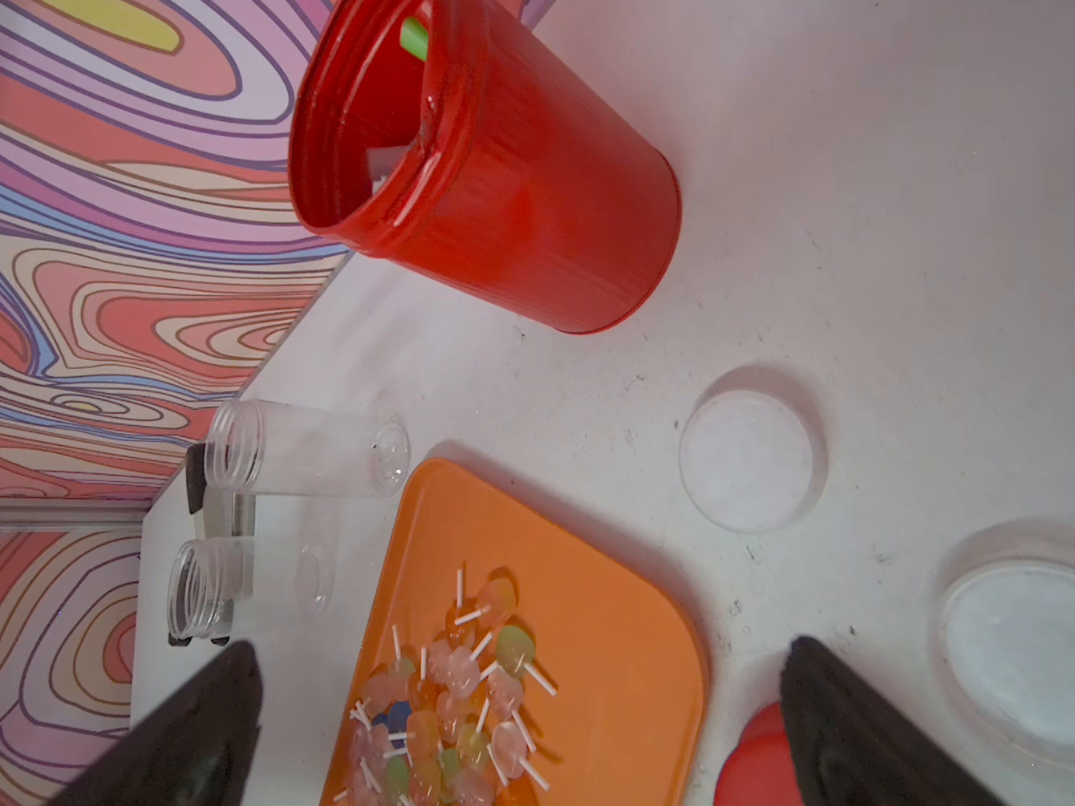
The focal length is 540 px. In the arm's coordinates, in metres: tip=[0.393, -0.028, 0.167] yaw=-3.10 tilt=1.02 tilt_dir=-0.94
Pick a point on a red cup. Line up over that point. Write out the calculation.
Red cup: at (528, 200)
Going straight down, the gripper lands at: (803, 611)
Gap right in the image ≈ -0.051 m
Gap up in the image ≈ 0.140 m
Image right, in the arm's axes = (cos(yaw), sin(yaw)) = (cos(-3.10), sin(-3.10)) = (-0.999, -0.042)
Image up, in the arm's axes = (-sin(yaw), cos(yaw)) = (0.042, -0.999)
Move = gap right * image right + gap up * image up = -0.051 * (-0.999, -0.042) + 0.140 * (0.042, -0.999) = (0.057, -0.138) m
New position = tip + move = (0.393, -0.028) + (0.057, -0.138) = (0.450, -0.166) m
Distance to move = sqrt(0.057^2 + (-0.138)^2) = 0.149 m
Lined up to begin with (within 0.02 m)? 0.149 >= 0.02, so no
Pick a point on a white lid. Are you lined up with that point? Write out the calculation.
White lid: at (752, 455)
Going straight down, the gripper lands at: (803, 611)
Gap right in the image ≈ -0.008 m
Gap up in the image ≈ 0.054 m
Image right, in the arm's axes = (cos(yaw), sin(yaw)) = (cos(-3.10), sin(-3.10)) = (-0.999, -0.042)
Image up, in the arm's axes = (-sin(yaw), cos(yaw)) = (0.042, -0.999)
Move = gap right * image right + gap up * image up = -0.008 * (-0.999, -0.042) + 0.054 * (0.042, -0.999) = (0.010, -0.054) m
New position = tip + move = (0.393, -0.028) + (0.010, -0.054) = (0.403, -0.082) m
Distance to move = sqrt(0.010^2 + (-0.054)^2) = 0.055 m
Lined up (within 0.02 m)? 0.055 >= 0.02, so no
